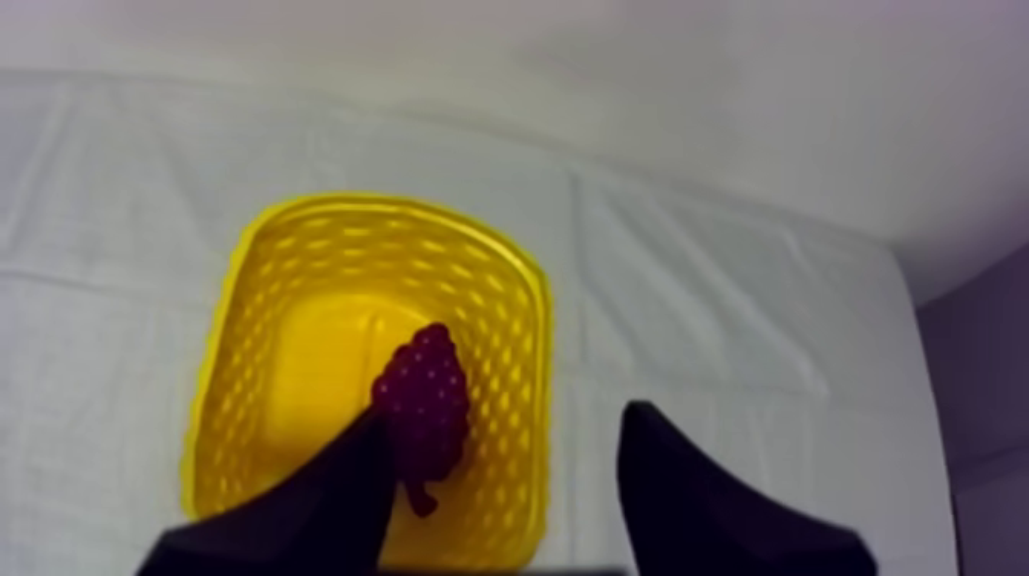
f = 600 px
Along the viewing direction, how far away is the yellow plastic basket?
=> Close to 38.2 centimetres.
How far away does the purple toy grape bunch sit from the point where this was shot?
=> Approximately 34.3 centimetres.
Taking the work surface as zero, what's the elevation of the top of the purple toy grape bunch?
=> It reaches 4.8 centimetres.
